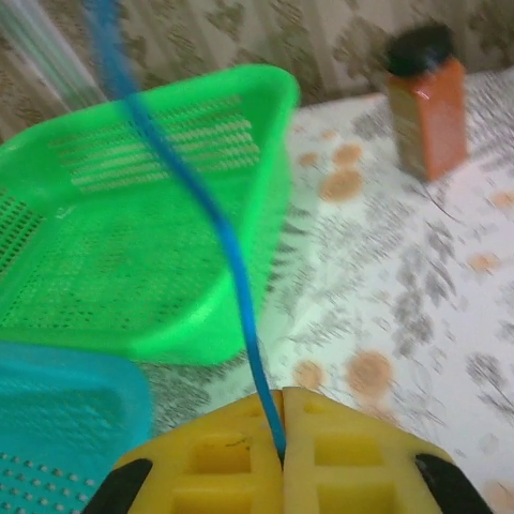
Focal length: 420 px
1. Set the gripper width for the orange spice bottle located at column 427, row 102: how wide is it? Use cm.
5.0 centimetres
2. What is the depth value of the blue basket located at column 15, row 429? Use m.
0.307 metres
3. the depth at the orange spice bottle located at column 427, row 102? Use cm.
27.7 centimetres
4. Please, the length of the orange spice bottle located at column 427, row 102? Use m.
0.110 metres
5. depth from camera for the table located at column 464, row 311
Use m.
0.258 metres
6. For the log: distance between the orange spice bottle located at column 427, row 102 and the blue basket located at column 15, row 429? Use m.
0.376 metres
